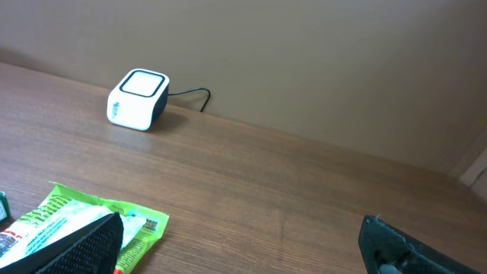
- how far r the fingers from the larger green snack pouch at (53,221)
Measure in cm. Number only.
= 23.1
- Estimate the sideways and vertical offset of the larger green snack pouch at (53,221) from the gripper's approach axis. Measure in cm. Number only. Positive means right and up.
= [-18.0, -10.0]
